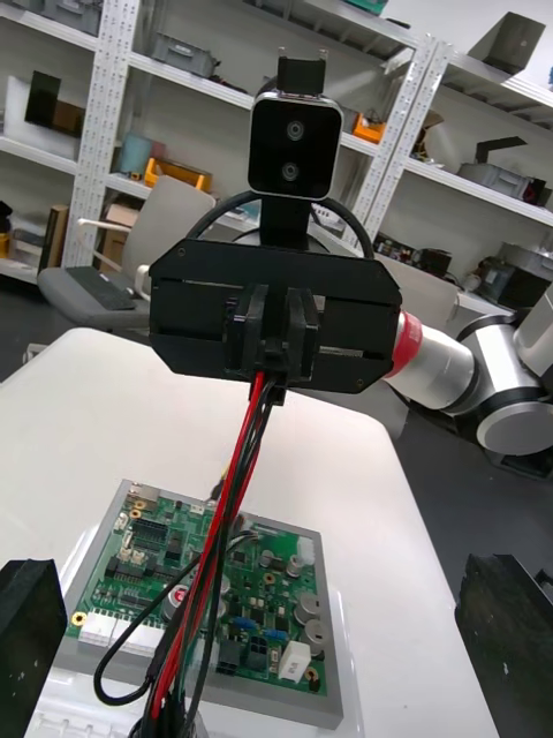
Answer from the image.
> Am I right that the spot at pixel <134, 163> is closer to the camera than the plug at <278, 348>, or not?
no
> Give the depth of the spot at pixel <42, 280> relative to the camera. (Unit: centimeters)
177.3 centimeters
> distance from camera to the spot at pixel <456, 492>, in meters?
2.313 meters
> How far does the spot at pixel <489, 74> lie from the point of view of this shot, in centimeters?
203.4 centimeters
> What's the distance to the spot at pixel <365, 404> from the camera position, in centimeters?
187.6 centimeters
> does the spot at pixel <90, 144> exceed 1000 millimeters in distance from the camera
yes
